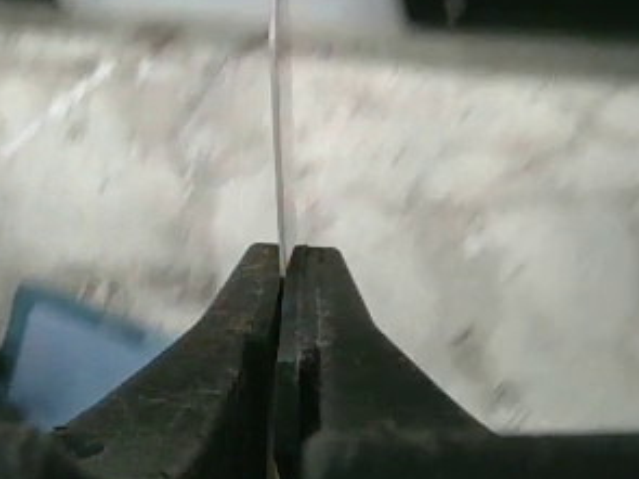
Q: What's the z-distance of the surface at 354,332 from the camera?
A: 0.106 meters
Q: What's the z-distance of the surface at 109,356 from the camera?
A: 0.309 meters
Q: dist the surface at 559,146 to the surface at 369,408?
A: 0.177 meters
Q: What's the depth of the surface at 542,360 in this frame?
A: 0.246 meters
